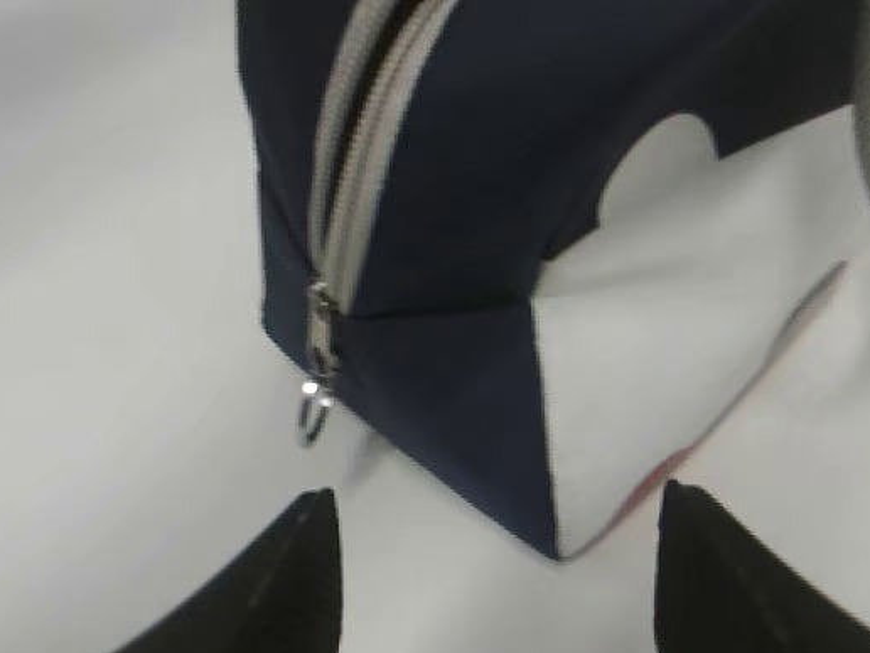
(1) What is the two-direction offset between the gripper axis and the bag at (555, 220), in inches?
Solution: Right by 0.6 inches, up by 1.0 inches
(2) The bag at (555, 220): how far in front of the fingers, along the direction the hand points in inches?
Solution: 3.5 inches
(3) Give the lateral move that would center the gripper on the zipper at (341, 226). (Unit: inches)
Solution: Left by 1.4 inches
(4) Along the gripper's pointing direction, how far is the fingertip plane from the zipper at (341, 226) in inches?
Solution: 3.4 inches
